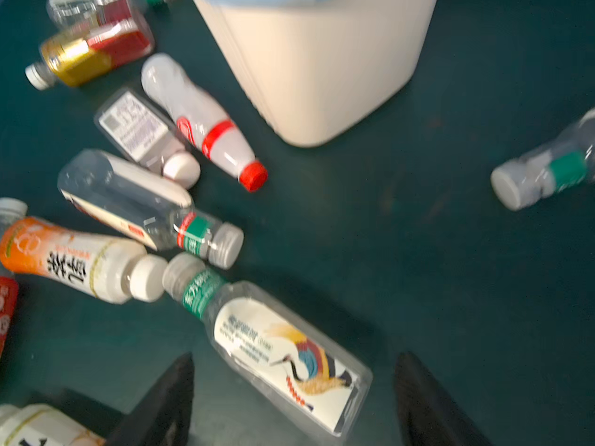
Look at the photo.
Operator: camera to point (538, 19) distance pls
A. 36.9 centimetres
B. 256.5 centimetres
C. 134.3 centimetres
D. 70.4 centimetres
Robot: A
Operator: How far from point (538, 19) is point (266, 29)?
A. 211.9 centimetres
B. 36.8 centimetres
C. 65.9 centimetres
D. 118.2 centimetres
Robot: B
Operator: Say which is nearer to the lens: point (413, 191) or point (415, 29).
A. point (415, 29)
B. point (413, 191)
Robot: A
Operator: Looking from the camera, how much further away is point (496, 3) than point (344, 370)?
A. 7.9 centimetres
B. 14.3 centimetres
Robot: B
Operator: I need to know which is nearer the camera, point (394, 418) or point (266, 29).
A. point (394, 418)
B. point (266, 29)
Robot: B
